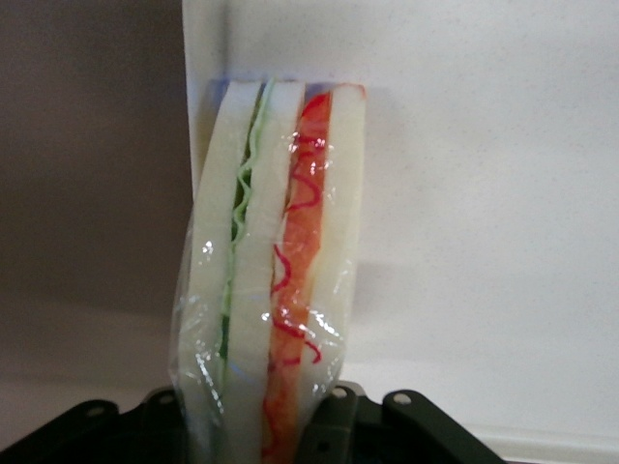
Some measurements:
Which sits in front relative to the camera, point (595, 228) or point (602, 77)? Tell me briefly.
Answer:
Point (595, 228) and point (602, 77) differ in depth, and the closer of them is point (602, 77).
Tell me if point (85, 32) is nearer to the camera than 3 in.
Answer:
no
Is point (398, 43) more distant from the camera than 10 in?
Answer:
no
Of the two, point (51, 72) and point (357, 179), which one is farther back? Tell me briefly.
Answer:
Of point (51, 72) and point (357, 179), the one sitting further away is point (51, 72).
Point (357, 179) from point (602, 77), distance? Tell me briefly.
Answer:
The estimated distance from point (602, 77) to point (357, 179) is 3.8 in.
